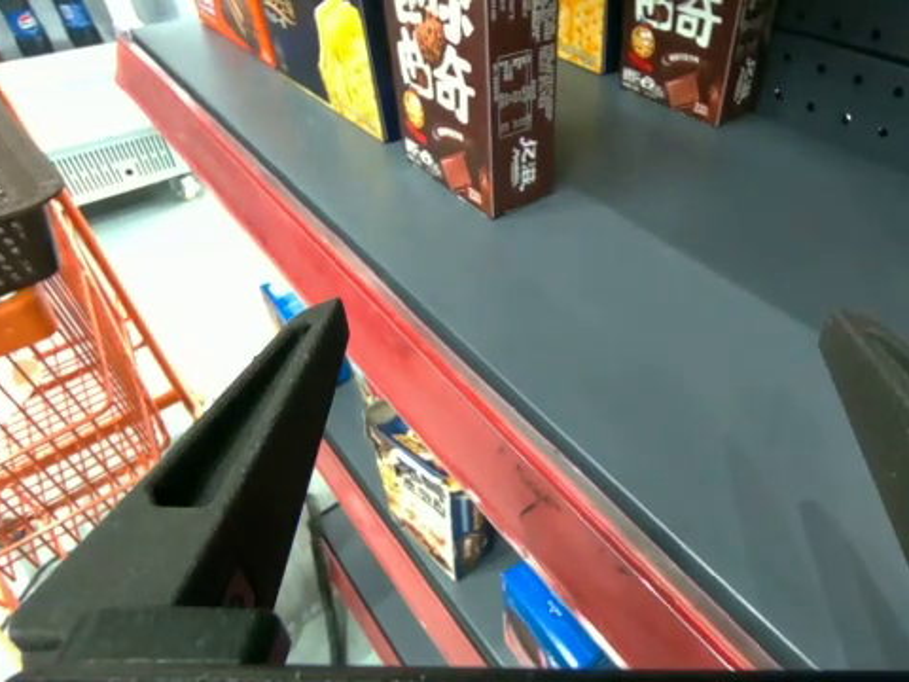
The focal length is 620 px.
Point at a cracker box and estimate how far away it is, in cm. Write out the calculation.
Position in the image: (430, 504)
Edges: (368, 432), (478, 560)
Span in the image = sqrt((478 - 368)**2 + (560 - 432)**2) = 169 px
Physical span ~ 16.2 cm
Distance from the camera = focal length * physical span / span in the image = 620 * 16.2 / 169 = 59.4 cm
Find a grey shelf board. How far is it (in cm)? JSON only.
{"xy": [633, 304], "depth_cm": 29.7}
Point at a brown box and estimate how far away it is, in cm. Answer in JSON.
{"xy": [474, 46], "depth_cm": 28.4}
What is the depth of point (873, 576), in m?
0.205
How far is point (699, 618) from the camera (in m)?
0.194
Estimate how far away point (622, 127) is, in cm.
41.9
